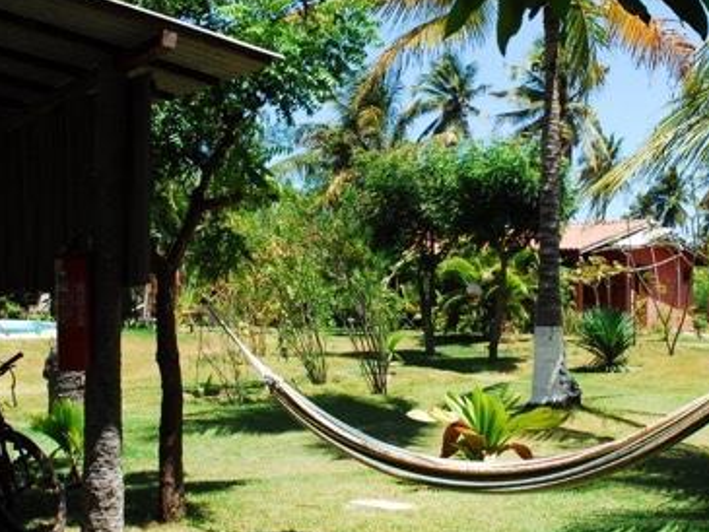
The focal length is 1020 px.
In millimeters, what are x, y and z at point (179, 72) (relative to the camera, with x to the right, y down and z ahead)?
(-799, -884, 4654)

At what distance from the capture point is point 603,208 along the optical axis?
8.10 meters

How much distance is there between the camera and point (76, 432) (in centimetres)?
613

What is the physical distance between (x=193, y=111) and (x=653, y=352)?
1521 cm

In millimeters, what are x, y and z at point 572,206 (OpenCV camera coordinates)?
(3744, -1020, 17482)

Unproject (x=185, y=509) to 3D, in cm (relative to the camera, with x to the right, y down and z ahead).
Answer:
(-104, 150, 632)

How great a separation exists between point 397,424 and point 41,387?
5.57m

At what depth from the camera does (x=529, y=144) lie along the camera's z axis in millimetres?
17756

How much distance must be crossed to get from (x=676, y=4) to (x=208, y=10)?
587cm

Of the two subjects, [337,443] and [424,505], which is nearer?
[337,443]

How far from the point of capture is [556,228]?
38.3ft

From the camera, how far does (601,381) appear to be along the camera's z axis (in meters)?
15.3

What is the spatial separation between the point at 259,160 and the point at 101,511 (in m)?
2.78

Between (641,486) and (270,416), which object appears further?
(270,416)

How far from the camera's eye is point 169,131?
6143 mm

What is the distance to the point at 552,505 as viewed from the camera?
6.73 m

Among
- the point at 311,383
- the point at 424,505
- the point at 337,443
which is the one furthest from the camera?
the point at 311,383

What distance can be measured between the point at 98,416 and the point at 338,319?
11029mm

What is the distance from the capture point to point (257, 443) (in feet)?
31.7

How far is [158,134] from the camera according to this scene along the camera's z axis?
6.13 metres

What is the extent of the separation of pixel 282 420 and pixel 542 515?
208 inches

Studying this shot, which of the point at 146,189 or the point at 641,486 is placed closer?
the point at 146,189

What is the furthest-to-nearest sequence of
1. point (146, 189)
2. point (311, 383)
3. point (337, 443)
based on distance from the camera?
point (311, 383), point (337, 443), point (146, 189)
